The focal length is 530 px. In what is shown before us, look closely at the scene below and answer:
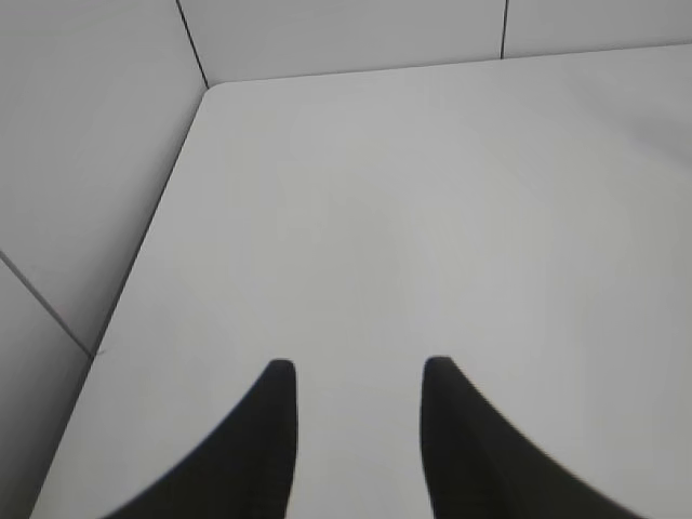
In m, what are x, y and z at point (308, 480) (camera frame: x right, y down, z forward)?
(-0.025, 0.159, 0.355)

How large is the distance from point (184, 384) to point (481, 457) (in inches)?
14.95

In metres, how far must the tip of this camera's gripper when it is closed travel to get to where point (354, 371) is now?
0.293

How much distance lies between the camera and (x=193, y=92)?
712 mm

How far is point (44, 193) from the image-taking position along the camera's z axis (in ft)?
1.450

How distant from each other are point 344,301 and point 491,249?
138 mm

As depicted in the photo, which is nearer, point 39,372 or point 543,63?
point 39,372

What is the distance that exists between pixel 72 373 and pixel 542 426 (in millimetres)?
386

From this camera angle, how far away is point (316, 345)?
0.428 metres

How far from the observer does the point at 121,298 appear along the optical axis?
0.492 metres

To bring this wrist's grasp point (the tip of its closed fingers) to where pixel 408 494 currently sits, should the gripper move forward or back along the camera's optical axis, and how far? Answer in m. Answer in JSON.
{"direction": "forward", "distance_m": 0.221}

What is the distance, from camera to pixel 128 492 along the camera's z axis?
0.368 metres

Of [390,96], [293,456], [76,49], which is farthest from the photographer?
[390,96]

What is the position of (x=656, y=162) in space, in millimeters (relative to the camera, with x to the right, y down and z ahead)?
(298, -76, 515)

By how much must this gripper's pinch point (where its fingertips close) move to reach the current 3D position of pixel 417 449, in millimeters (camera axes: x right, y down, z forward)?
(45, 104, 240)

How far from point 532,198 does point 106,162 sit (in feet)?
1.356

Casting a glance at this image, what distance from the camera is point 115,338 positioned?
462 millimetres

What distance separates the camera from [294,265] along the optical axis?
0.491 meters

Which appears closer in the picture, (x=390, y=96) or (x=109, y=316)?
(x=109, y=316)

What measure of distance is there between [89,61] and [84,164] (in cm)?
9.9

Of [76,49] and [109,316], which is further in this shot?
[109,316]

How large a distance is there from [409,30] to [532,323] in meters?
0.423

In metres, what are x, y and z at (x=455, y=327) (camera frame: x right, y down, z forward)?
(0.087, 0.067, 0.421)

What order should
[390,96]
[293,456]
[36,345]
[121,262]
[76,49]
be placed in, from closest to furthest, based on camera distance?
[293,456] → [36,345] → [76,49] → [121,262] → [390,96]

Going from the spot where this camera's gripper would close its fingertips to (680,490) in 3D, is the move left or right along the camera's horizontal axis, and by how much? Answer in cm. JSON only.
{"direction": "right", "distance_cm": 19.8}

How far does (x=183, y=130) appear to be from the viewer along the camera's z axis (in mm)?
682

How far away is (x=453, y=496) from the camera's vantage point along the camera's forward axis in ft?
0.292
